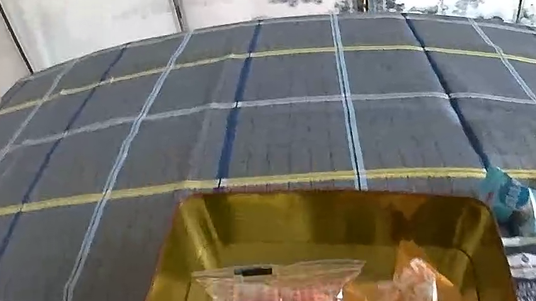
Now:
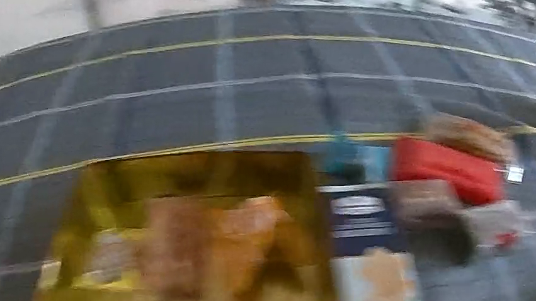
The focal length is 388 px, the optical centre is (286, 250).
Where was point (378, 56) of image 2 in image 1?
[509, 75]
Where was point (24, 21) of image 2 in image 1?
[106, 23]
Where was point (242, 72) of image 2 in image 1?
[363, 86]
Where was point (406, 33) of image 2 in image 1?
[530, 50]
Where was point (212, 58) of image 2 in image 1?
[326, 67]
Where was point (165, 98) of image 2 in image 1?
[278, 111]
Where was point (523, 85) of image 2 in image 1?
out of view
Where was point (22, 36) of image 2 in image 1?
[105, 39]
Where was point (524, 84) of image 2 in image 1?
out of view
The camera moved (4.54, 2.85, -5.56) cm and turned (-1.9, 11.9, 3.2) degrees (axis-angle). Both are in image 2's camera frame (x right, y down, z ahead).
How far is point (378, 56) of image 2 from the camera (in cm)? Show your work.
Match in image 1: (509, 75)
Lens distortion: too large to triangulate
Depth ≈ 44.5 cm
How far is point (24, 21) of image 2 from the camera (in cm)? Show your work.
Match in image 1: (106, 23)
Lens distortion: too large to triangulate
Depth ≈ 75.9 cm
